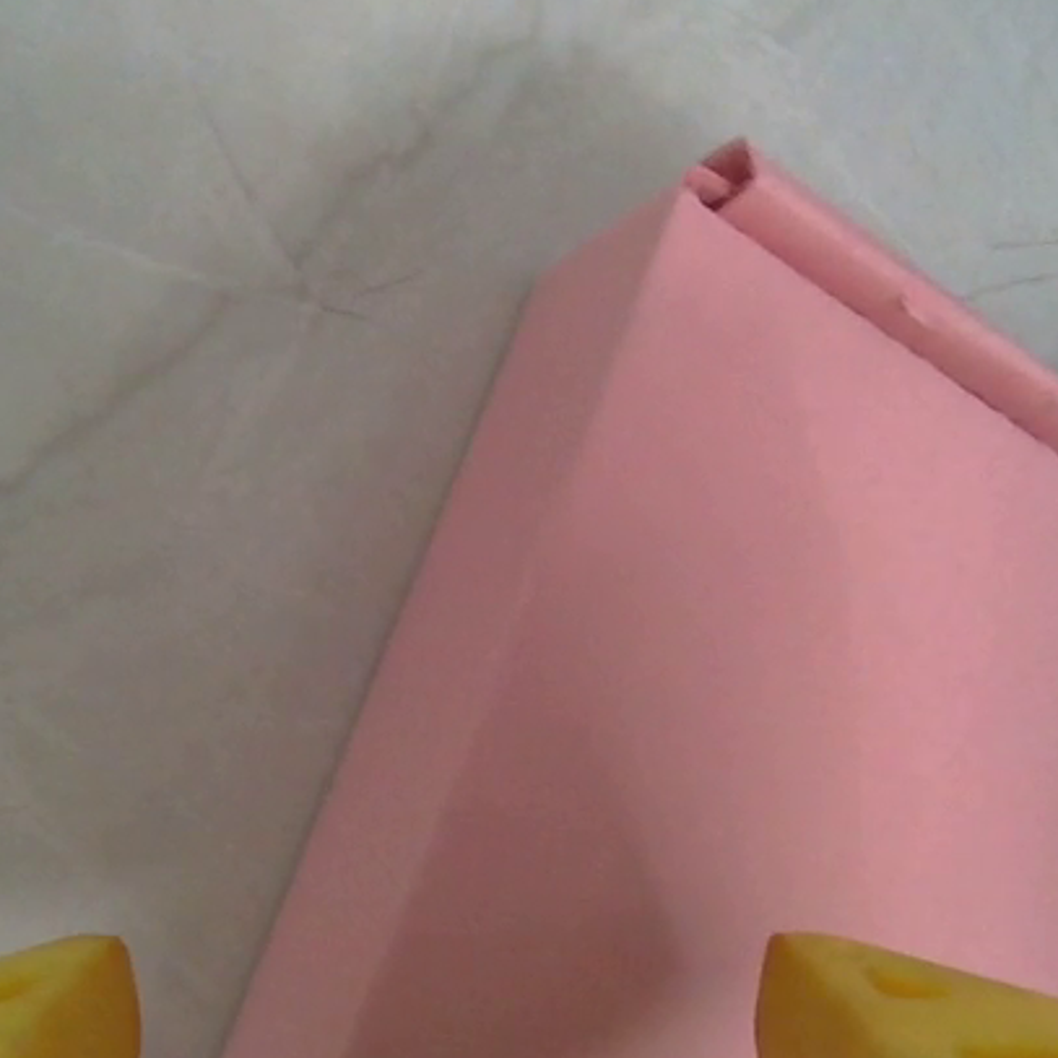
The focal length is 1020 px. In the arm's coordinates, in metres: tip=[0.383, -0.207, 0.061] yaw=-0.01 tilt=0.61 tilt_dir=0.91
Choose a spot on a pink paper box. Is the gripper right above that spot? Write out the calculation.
Pink paper box: pixel (812, 617)
Where the gripper would land: (441, 989)
Error right in the picture ~ 0.042 m
Error up in the picture ~ 0.034 m
Picture right, in the arm's axes = (cos(yaw), sin(yaw)) = (cos(-0.01), sin(-0.01)) = (1.000, -0.010)
Picture up, in the arm's axes = (-sin(yaw), cos(yaw)) = (0.010, 1.000)
Move = error right * picture right + error up * picture up = 0.042 * (1.000, -0.010) + 0.034 * (0.010, 1.000) = (0.042, 0.034) m
Target = tip + move = (0.383, -0.207) + (0.042, 0.034) = (0.425, -0.173) m
Distance to move = sqrt(0.042**2 + 0.034**2) = 0.054 m
Lined up (within 0.02 m)? 0.054 >= 0.02, so no
